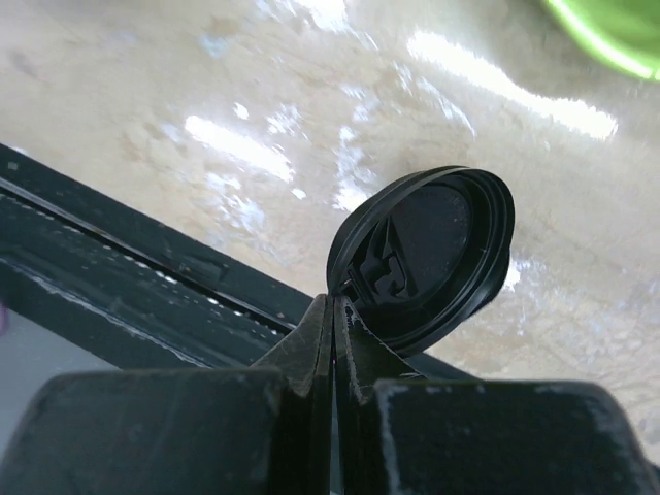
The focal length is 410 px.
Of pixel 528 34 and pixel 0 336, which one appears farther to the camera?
pixel 0 336

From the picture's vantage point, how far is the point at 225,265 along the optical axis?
1.081ft

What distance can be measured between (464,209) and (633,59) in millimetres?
135

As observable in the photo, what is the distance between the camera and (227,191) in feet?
1.005

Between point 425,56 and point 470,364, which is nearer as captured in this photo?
point 425,56

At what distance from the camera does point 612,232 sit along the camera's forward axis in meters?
0.258

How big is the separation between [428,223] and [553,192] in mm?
134

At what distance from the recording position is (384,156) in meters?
0.274

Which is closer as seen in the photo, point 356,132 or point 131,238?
point 356,132

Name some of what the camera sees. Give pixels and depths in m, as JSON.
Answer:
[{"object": "black lid", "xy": [433, 259], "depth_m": 0.181}]

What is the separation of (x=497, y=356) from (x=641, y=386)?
0.329 feet

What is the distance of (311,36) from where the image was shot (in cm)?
26.1

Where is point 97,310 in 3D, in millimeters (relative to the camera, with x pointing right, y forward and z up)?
(-214, 357, -51)

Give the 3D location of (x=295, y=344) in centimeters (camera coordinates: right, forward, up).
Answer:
(-1.0, 9.5, -2.1)

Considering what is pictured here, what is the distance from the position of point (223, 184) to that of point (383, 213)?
0.194 m

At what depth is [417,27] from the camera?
247 mm

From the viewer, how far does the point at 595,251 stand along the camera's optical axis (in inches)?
10.39

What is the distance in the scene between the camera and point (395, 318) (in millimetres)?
179
